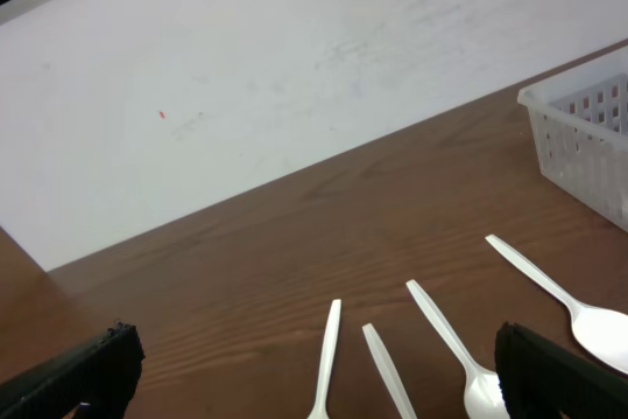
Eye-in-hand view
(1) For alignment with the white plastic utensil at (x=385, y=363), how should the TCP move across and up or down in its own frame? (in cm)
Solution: right by 5.2 centimetres, down by 14.8 centimetres
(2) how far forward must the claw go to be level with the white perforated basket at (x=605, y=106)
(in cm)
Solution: 28.9 centimetres
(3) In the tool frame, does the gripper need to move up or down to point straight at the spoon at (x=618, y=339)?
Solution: down
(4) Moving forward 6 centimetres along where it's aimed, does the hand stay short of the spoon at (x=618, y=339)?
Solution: yes
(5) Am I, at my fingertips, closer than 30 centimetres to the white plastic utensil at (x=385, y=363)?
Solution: yes
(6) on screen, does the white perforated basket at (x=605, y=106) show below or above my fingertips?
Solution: above
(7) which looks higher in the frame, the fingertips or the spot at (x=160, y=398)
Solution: the fingertips
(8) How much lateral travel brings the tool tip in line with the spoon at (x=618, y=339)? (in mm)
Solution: right by 180 millimetres
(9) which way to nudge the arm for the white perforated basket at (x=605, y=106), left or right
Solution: right
